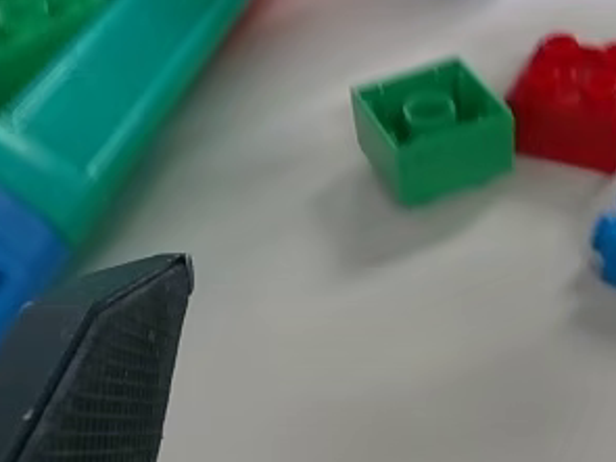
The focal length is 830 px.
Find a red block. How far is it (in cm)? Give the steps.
Position in the image: (575, 99)
Endpoints: (562, 162), (588, 46)
Apparent size = √((588 - 562)² + (162 - 46)²) = 119 px
Actual size ≈ 3.3 cm
Depth = focal length · actual size / apparent size = 830 · 3.3 / 119 = 23.0 cm
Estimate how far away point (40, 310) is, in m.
0.077
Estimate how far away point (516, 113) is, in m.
0.217
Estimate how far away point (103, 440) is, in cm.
7.3
